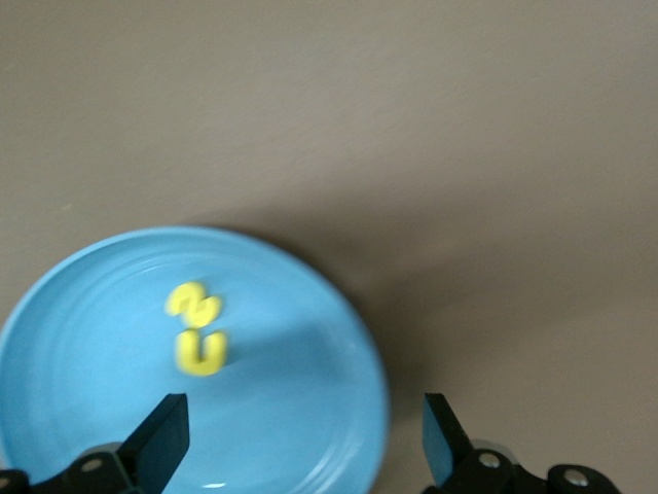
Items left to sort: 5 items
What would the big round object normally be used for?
It's a plate, normally used for serving or holding food.
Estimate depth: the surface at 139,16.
188 millimetres
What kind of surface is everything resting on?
It's a plain, smooth-looking surface in a brownish-beige colour.
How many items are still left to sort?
There are 5 items left to sort.
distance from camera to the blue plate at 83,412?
215 millimetres
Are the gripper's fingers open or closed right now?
The gripper is open, with a wide gap between its two fingers.
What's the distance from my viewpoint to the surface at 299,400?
217 millimetres
